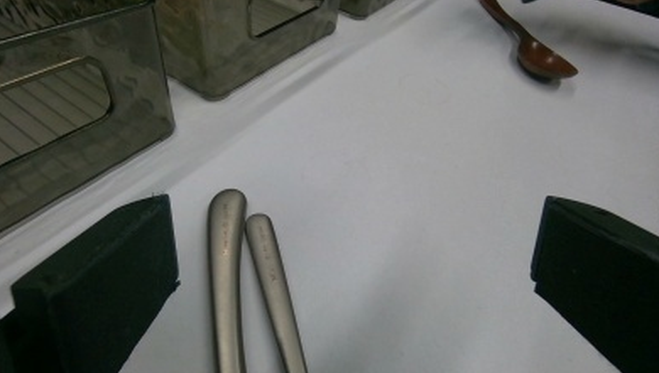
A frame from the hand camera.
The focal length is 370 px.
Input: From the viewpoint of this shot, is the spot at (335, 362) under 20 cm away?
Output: yes
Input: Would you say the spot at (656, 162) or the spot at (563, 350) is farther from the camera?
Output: the spot at (656, 162)
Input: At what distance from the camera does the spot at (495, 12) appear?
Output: approx. 38.6 cm
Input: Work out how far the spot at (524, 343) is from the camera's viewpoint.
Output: approx. 16.2 cm
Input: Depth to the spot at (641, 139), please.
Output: approx. 28.1 cm
